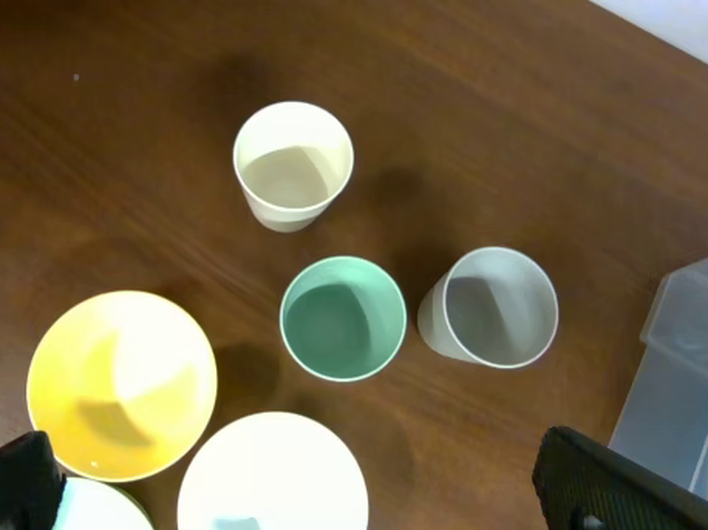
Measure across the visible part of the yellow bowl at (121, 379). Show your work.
Real size ~ 12.2 cm
Opposite edges: (121, 292), (121, 481)
Apparent size = 481 - 292 = 189 px
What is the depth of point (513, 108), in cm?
44.3
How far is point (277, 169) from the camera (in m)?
0.389
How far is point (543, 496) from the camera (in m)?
0.094
